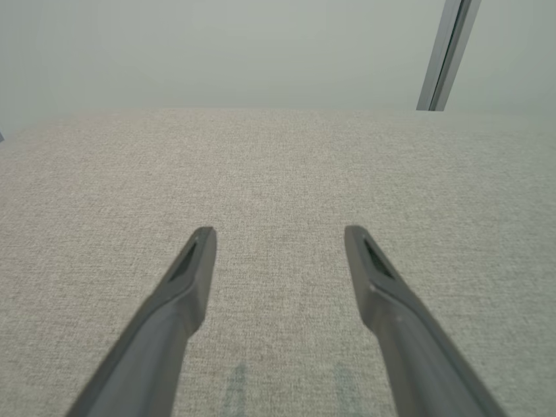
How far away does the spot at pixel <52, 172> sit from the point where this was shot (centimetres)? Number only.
29

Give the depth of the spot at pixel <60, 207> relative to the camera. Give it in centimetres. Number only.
25

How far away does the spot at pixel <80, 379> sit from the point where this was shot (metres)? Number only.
0.15

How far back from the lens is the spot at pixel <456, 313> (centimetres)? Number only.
17

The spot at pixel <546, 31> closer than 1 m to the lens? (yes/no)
Yes.

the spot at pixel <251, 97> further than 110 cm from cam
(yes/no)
No.

